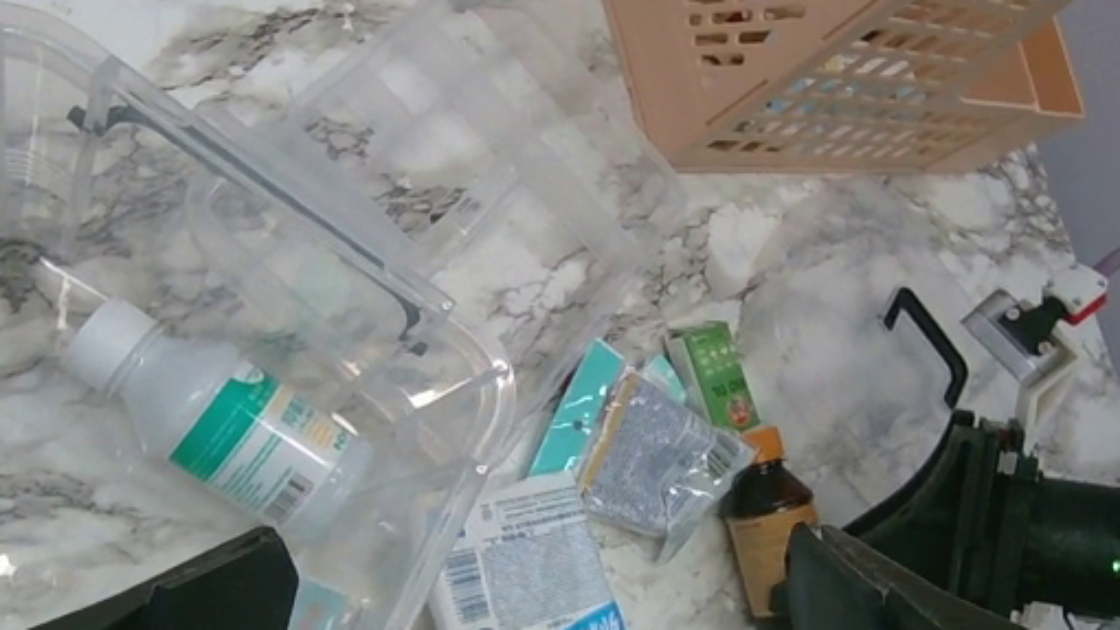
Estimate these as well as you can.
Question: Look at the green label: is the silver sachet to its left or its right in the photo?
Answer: right

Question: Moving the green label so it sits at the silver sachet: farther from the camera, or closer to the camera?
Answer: farther

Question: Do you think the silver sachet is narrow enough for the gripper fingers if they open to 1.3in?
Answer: nope

